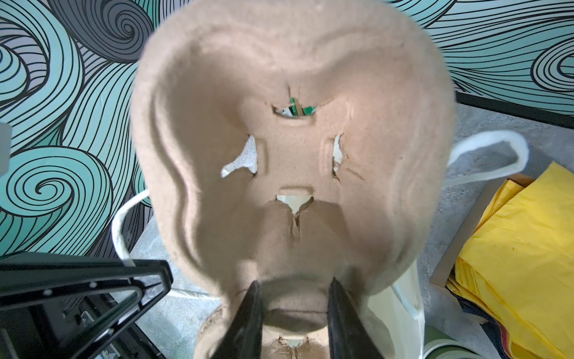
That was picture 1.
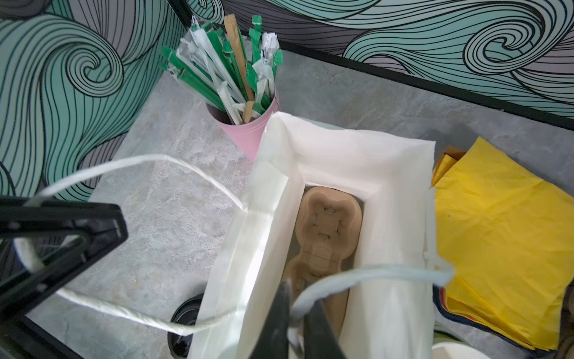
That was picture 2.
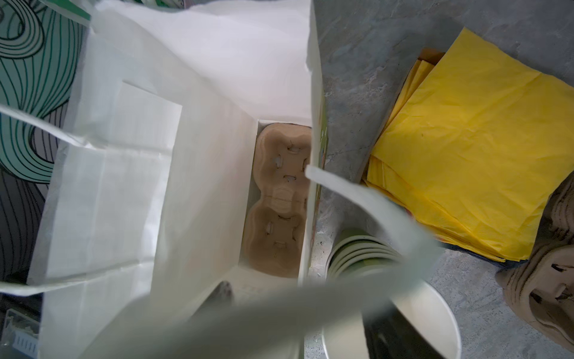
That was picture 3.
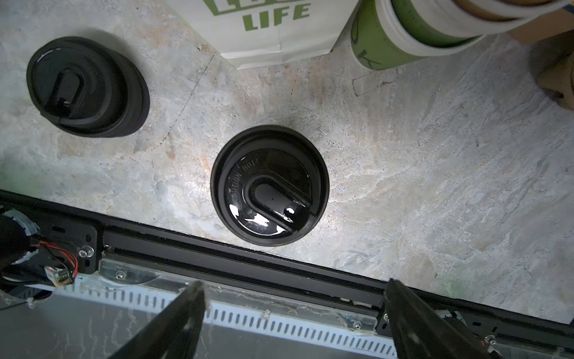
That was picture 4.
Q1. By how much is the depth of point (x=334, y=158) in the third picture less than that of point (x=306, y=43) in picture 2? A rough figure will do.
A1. 151 mm

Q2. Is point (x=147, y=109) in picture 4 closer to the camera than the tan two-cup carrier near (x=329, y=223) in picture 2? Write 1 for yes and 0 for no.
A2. 1

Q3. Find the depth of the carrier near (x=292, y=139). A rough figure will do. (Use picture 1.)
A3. 102 mm

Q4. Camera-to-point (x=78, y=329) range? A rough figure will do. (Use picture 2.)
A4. 373 mm

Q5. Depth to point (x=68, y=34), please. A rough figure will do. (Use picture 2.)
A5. 378 mm

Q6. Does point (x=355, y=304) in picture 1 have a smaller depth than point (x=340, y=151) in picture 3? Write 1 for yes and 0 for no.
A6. 1

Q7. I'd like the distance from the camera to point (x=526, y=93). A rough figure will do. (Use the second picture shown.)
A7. 391 mm

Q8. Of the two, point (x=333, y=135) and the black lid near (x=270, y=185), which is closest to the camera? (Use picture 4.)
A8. the black lid near (x=270, y=185)

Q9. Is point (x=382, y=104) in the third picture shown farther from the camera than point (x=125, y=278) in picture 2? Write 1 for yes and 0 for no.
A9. 0

